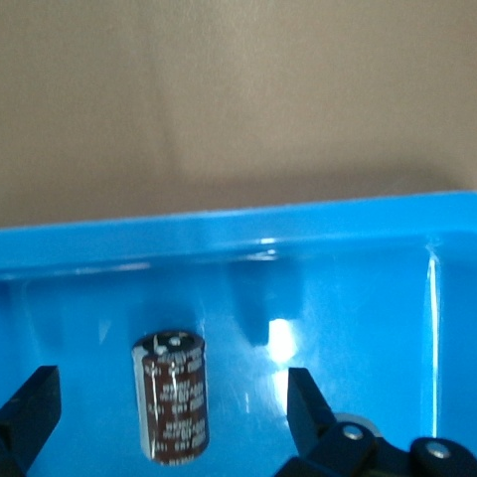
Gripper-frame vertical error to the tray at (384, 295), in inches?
It's 1.5 inches up in the gripper's frame.
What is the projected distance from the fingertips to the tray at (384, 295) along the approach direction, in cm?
Looks like 1.3 centimeters.
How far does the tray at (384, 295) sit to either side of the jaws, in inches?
I'd say 3.7 inches right.
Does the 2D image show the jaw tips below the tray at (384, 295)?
Yes.
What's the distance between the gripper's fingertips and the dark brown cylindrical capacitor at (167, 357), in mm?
I'd put it at 24 millimeters.
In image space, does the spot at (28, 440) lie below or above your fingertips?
The spot at (28, 440) appears below the fingertips in the photo.
